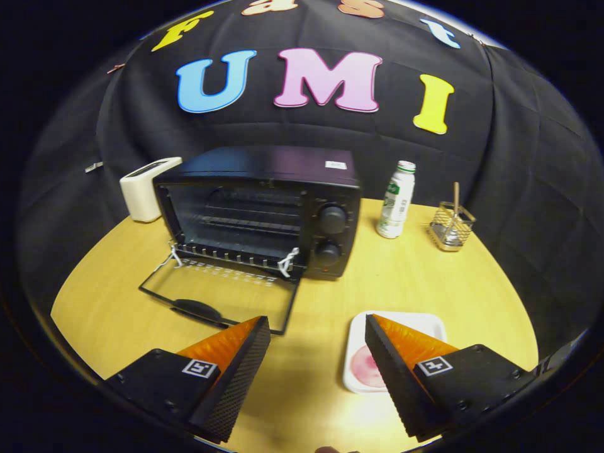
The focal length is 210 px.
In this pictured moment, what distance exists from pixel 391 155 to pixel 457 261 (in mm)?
518

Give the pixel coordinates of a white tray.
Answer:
[408,323]

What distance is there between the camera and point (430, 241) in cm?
45.1

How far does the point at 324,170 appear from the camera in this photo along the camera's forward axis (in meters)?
0.29

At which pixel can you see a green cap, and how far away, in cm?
(407, 167), 38.1 cm

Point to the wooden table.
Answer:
(414, 283)

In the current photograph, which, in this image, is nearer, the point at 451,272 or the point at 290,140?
the point at 451,272

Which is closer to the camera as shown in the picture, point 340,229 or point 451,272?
point 340,229

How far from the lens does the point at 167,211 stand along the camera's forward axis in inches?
12.61

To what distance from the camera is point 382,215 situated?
465mm

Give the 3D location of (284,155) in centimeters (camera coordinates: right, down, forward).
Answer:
(-3.3, -14.7, 35.4)

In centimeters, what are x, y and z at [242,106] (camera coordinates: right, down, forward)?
(-22.4, -49.5, 60.2)

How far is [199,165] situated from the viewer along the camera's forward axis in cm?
31.8

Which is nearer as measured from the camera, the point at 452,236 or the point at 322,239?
the point at 322,239

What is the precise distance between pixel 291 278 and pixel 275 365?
0.17 meters

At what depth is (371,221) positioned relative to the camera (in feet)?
1.75

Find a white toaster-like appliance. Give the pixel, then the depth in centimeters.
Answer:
(146, 189), 45.1 centimeters

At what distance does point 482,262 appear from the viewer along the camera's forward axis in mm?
364

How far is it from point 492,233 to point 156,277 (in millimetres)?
1210

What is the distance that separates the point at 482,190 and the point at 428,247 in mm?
647

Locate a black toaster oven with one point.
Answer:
[264,207]

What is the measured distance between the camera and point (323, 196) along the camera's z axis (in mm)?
255
